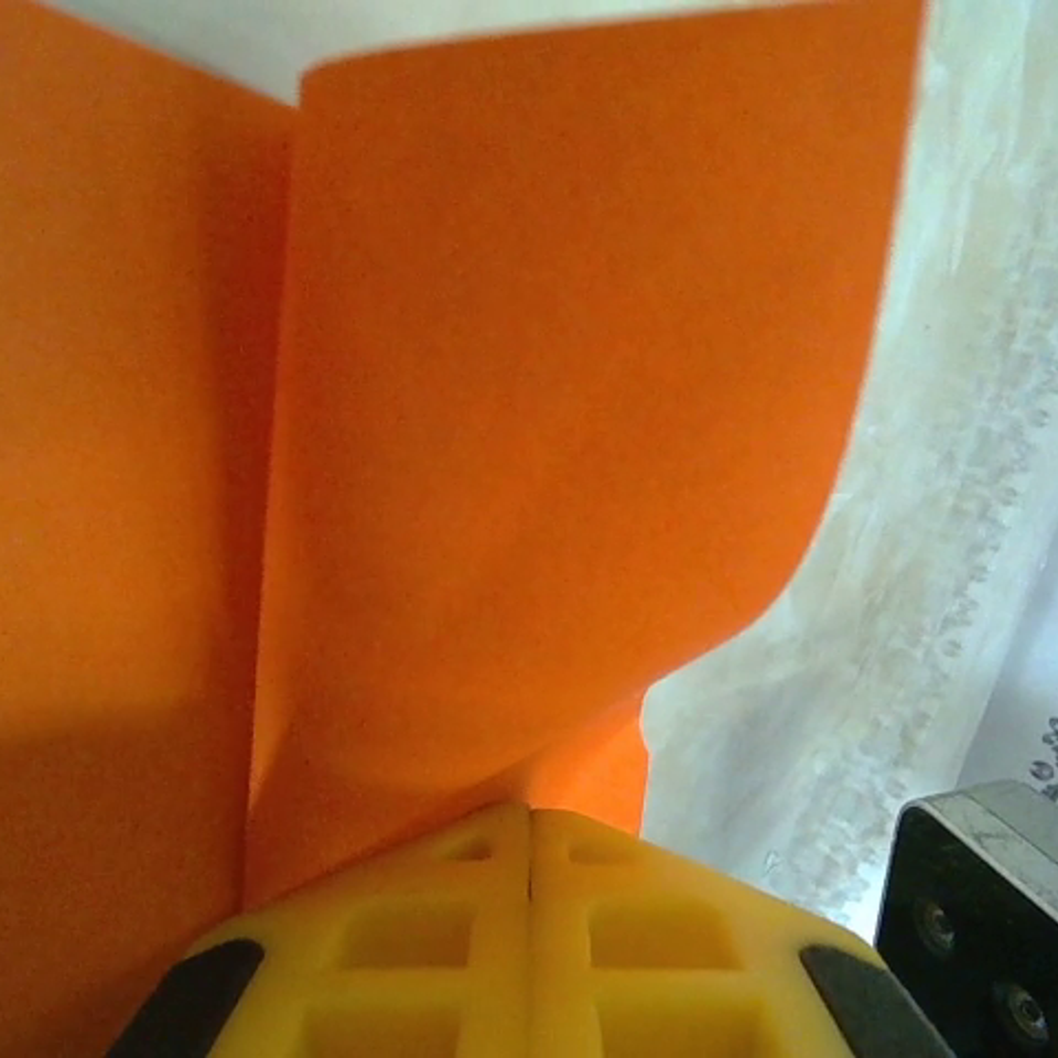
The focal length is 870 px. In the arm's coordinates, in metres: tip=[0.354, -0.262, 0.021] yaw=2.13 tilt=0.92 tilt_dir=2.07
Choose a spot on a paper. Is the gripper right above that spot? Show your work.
Paper: pixel (538, 397)
Going straight down, the gripper lands at: (485, 825)
Gap right in the picture ≈ -0.003 m
Gap up in the picture ≈ 0.053 m
Picture right, in the arm's axes = (cos(yaw), sin(yaw)) = (cos(2.13), sin(2.13)) = (-0.531, 0.848)
Picture up, in the arm's axes = (-sin(yaw), cos(yaw)) = (-0.848, -0.531)
Move = gap right × picture right + gap up × picture up = -0.003 × (-0.531, 0.848) + 0.053 × (-0.848, -0.531) = (-0.043, -0.031) m
New position = tip + move = (0.354, -0.262) + (-0.043, -0.031) = (0.311, -0.293) m
Distance to move = √((-0.043)² + (-0.031)²) = 0.053 m
Lined up (within 0.02 m)? 0.053 ≥ 0.02, so no
